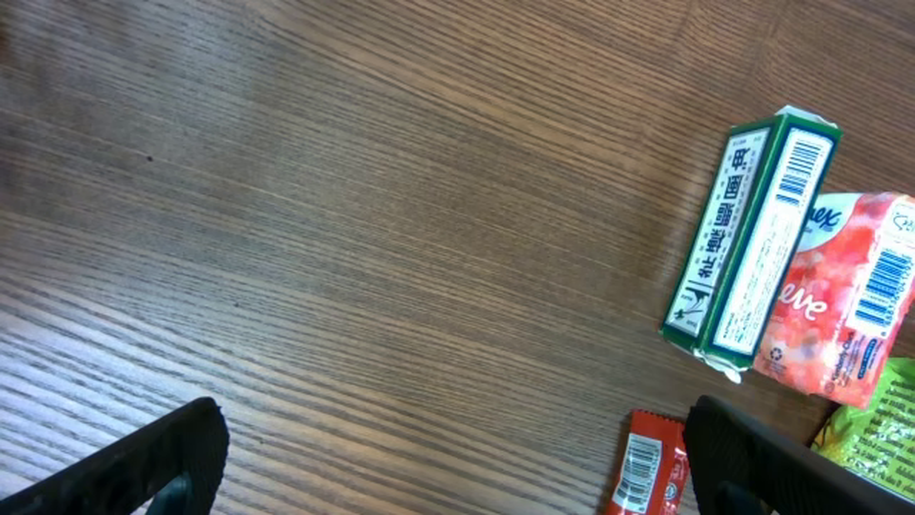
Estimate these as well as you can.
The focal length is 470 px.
If the gripper heads right from where it is now, is it moving toward the green box at pixel <779, 149>?
Yes
Direction in the image for moving the red sachet at pixel <652, 477> to the green box at pixel <779, 149>? Answer up or down.
Up
Would the fingertips go beyond being level with the red sachet at pixel <652, 477> if the gripper moved 3.2 centimeters the way it points?
No
Assuming the camera doesn't move, which way should the red sachet at pixel <652, 477> be pushed sideways so it sits in the horizontal centre of the image?
Left
